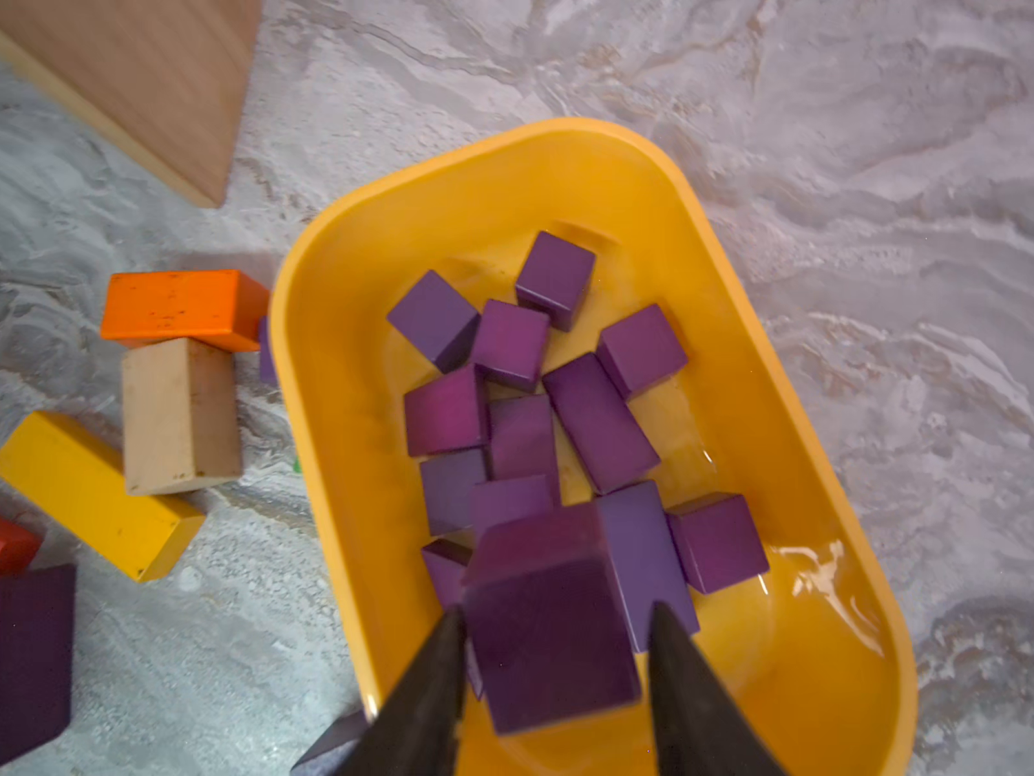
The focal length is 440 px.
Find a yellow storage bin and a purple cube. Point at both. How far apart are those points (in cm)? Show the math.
Yellow storage bin: at (802, 637), depth ≈ 17.7 cm
Purple cube: at (616, 454), depth ≈ 18.7 cm
Difference in the image plane ≈ 10.0 cm
Depth difference = 18.7 - 17.7 = 1.0 cm
Total distance = √(difference in the image plane² + depth difference²) = √(10.0² + 1.0²) = 10.0 cm
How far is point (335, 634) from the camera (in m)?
0.197
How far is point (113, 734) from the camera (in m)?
0.189
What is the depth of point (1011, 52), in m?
0.259
